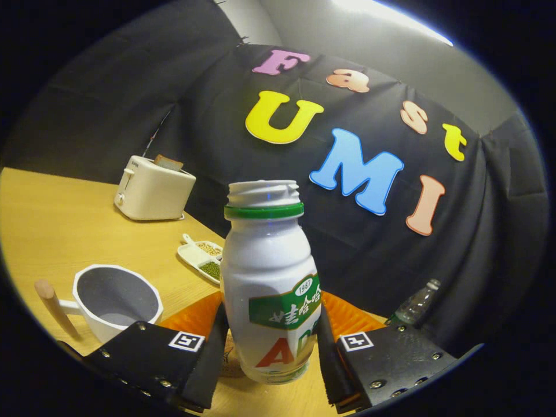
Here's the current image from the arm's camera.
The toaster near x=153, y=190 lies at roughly 388 mm from the camera.
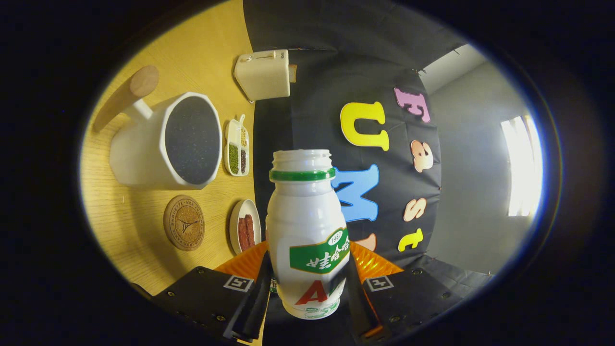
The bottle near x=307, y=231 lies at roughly 78 mm from the camera.
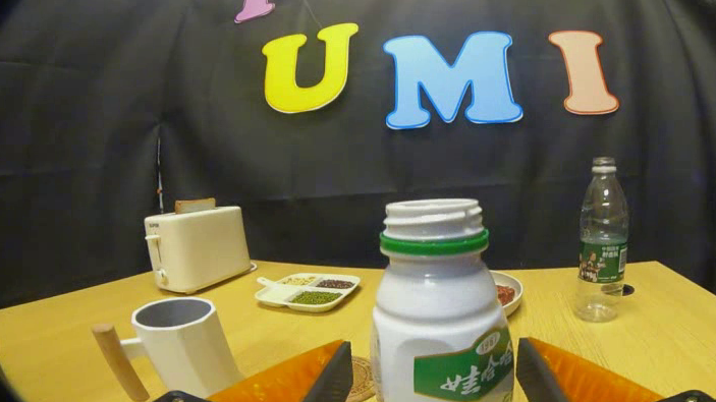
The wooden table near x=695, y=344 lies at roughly 171 mm from the camera.
